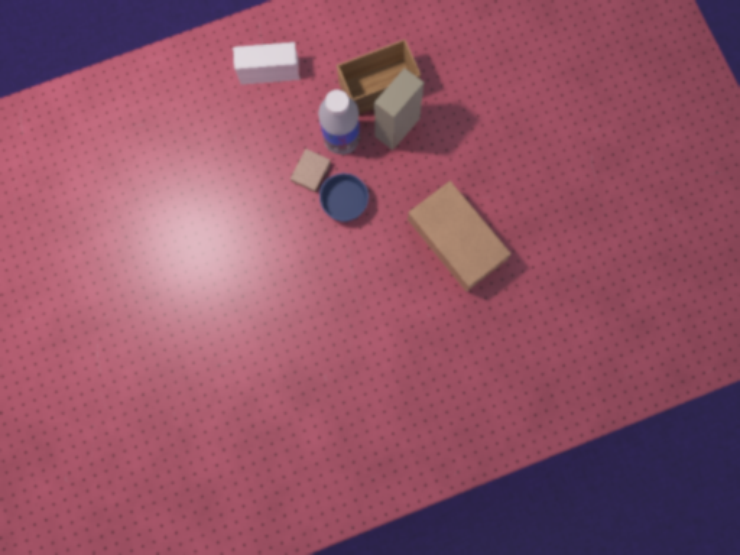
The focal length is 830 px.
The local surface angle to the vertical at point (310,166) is 90°.
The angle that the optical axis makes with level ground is 79°.
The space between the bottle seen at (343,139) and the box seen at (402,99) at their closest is 23 millimetres.
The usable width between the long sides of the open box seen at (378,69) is 55 millimetres.
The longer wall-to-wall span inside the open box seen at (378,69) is 102 millimetres.
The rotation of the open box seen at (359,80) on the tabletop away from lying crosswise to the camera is 22°.
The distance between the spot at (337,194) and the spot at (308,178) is 47 millimetres.
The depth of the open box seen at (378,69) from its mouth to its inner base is 59 millimetres.
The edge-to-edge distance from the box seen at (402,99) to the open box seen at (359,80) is 11 millimetres.
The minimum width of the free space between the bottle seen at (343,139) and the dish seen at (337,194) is 37 millimetres.
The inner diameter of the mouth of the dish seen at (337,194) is 66 millimetres.
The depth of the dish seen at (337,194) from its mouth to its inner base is 20 millimetres.
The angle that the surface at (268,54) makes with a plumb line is 90°.
